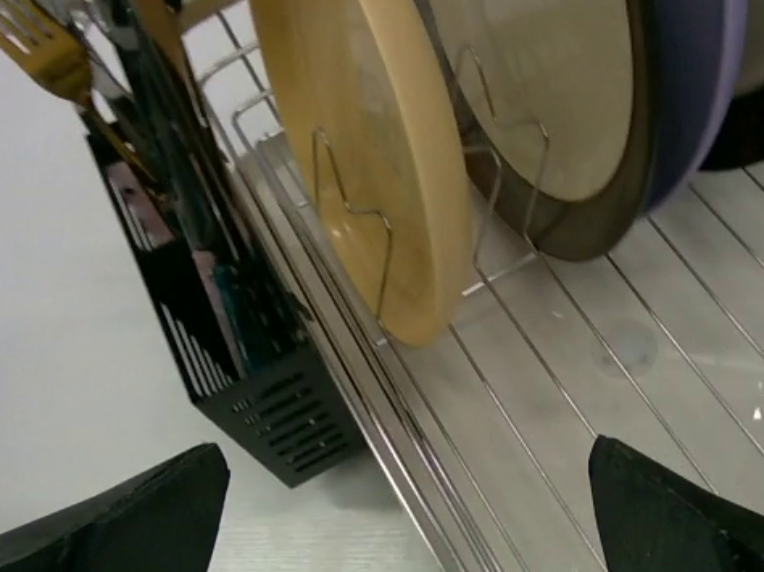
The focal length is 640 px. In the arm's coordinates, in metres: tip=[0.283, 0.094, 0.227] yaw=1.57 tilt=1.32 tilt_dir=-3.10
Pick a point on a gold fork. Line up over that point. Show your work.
Gold fork: at (8, 15)
Spot straight below the gripper: (488, 568)
Gap right in the image ≈ -0.157 m
Gap up in the image ≈ 0.186 m
Image right, in the arm's axes = (cos(yaw), sin(yaw)) = (cos(1.57), sin(1.57)) = (0.001, 1.000)
Image up, in the arm's axes = (-sin(yaw), cos(yaw)) = (-1.000, 0.001)
Move = gap right × image right + gap up × image up = -0.157 × (0.001, 1.000) + 0.186 × (-1.000, 0.001) = (-0.186, -0.157) m
New position = tip + move = (0.283, 0.094) + (-0.186, -0.157) = (0.097, -0.063) m
Length of the move = √((-0.186)² + (-0.157)²) = 0.243 m
Already lined up (within 0.02 m)? 0.243 ≥ 0.02, so no
